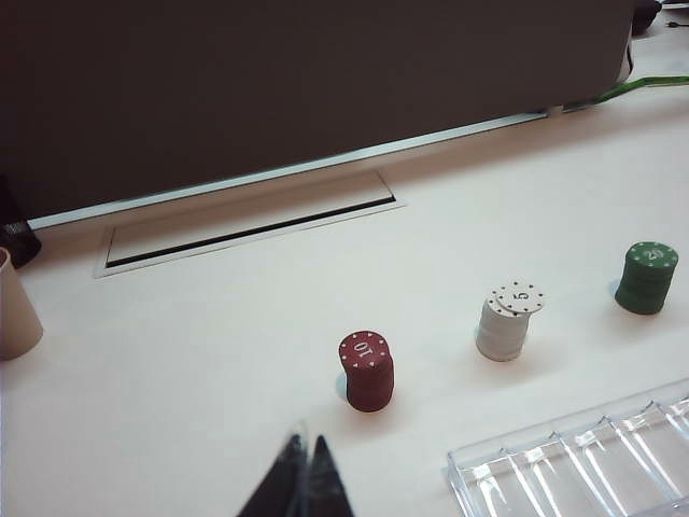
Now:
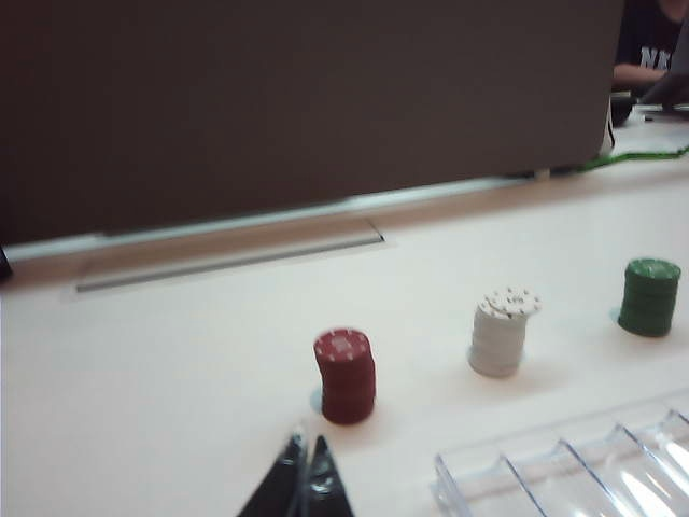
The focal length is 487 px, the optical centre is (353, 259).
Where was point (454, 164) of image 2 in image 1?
[465, 107]
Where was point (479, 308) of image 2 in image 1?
[487, 303]
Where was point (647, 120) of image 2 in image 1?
[671, 25]
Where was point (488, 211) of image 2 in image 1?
[498, 159]
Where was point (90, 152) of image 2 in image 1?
[98, 123]
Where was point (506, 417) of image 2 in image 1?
[508, 403]
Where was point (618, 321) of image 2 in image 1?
[615, 297]
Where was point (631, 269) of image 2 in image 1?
[631, 255]
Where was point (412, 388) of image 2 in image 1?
[426, 373]
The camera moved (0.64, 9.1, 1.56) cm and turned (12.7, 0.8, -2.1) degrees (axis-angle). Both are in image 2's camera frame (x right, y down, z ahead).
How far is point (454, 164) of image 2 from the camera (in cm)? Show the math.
Match in image 1: (465, 107)
Lens distortion: small
With the camera's turn undone = (465, 107) rotated by (-12.7, -0.8, 2.1) degrees = (457, 224)
Parallax in y = 224 - 164 = 60 px
Pixels from centre = 224 - 259 = -35 px
Depth = (focal length · move down - pixels from centre · move ahead) / parallax = (487 · 9.1 - (-35) · 1.56) / 60 = (4431.7 - (-54.6)) / 60 = 4486.3 / 60 = 74.8 cm
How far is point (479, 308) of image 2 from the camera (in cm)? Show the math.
Match in image 1: (487, 303)
Lens distortion: small
With the camera's turn undone = (487, 303) rotated by (-12.7, -0.8, 2.1) degrees = (482, 421)
Parallax in y = 421 - 308 = 113 px
Pixels from centre = 421 - 259 = 162 px
Depth = (focal length · move down - pixels from centre · move ahead) / parallax = (487 · 9.1 - 162 · 1.56) / 113 = (4431.7 - 252.72) / 113 = 4178.98 / 113 = 37.0 cm
